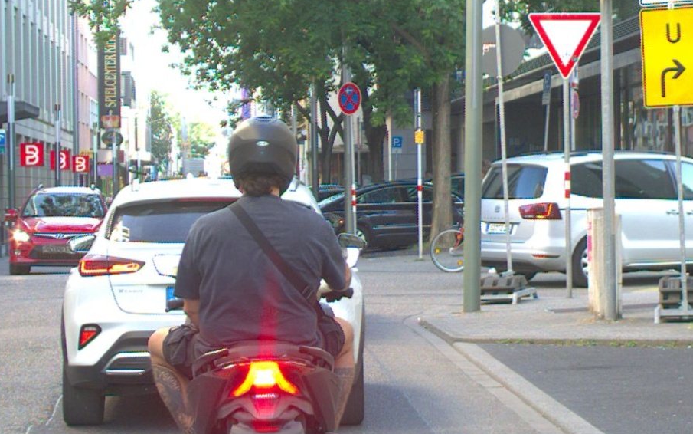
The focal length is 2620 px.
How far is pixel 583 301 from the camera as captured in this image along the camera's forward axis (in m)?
28.9

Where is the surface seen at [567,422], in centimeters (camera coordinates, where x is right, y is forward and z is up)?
(139, 1656, -129)

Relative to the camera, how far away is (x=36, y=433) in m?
15.5

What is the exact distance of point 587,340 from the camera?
74.4ft

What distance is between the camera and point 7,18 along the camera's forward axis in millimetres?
77736

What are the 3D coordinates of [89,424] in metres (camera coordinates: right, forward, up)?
(-1.52, 15.54, -1.22)

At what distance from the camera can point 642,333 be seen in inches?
902

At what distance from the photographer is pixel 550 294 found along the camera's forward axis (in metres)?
29.2

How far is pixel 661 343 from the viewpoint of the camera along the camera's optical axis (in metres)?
21.9

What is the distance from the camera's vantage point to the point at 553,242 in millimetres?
32646

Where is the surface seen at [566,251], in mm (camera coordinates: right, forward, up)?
(2741, 32710, -425)

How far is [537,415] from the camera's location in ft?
55.8
